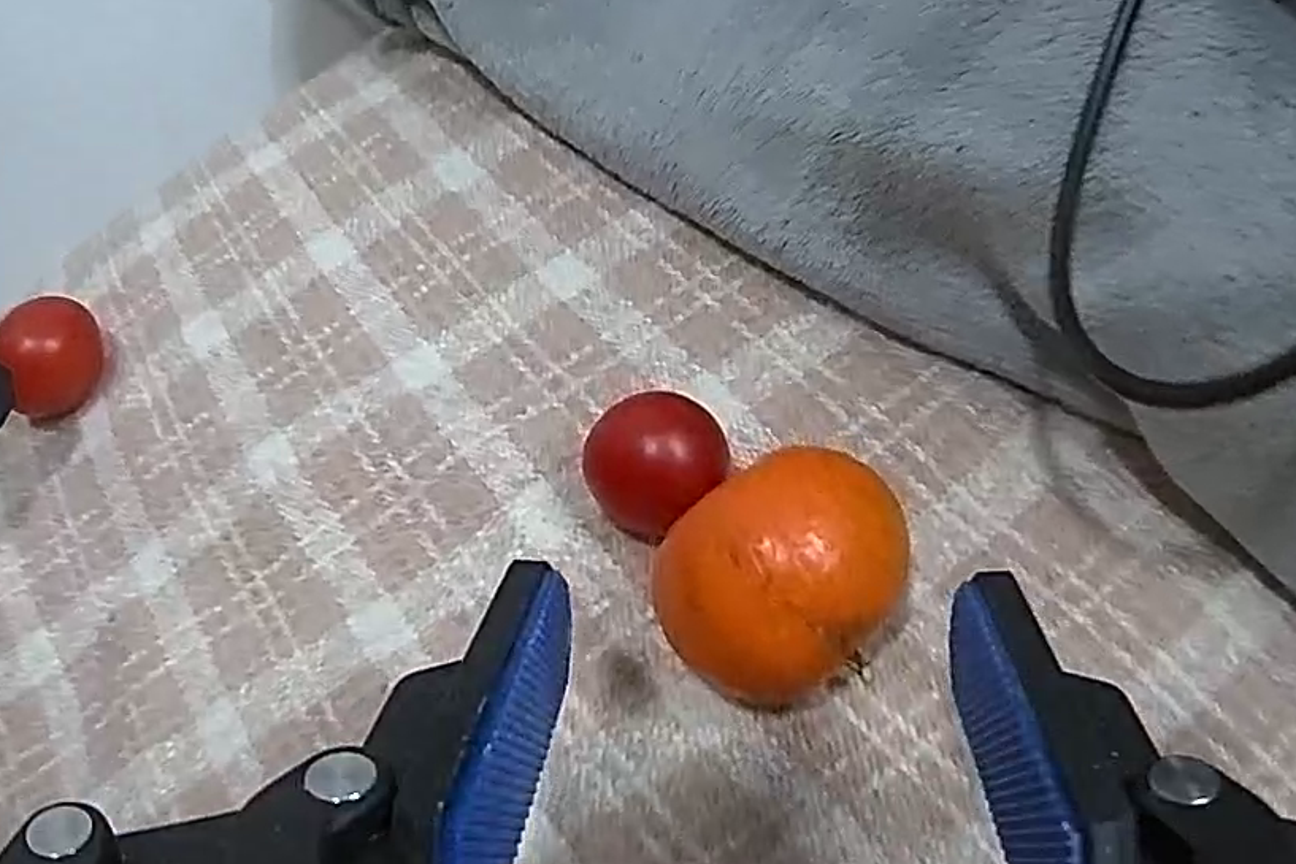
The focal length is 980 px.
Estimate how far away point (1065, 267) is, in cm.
14.6
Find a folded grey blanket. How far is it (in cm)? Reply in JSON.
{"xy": [1060, 59], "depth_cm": 15.3}
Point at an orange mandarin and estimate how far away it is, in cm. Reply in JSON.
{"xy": [782, 574], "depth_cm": 13.5}
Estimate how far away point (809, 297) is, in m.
0.200
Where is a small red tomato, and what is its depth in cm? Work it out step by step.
Position in the image: (655, 460)
Endpoints: (600, 508), (704, 407)
Span in pixels = sqrt((704 - 600)^2 + (508 - 407)^2) = 145 px
True span: about 2.5 cm
Distance from the camera = focal length * true span / span in pixels = 980 * 2.5 / 145 = 16.9 cm
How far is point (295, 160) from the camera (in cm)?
24.9
